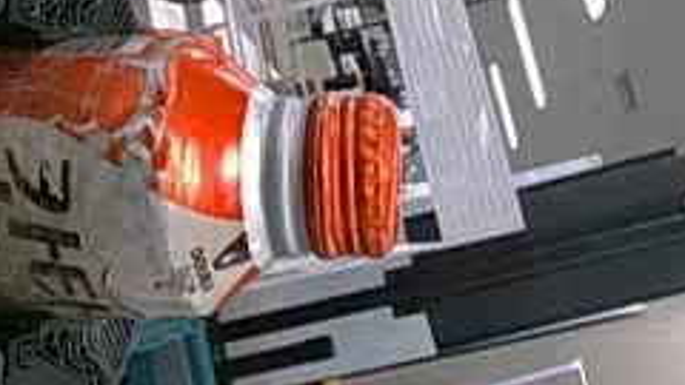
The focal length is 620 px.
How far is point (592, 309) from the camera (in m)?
1.465
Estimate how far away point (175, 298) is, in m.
0.131
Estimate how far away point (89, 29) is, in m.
0.149
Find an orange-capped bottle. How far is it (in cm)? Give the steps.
Pixel: (92, 175)
Edge pixels: (123, 41), (126, 315)
Apparent size = sqrt((126 - 123)**2 + (315 - 41)**2) = 274 px
Physical size ~ 6.0 cm
Distance from the camera = focal length * physical size / apparent size = 620 * 6.0 / 274 = 13.6 cm
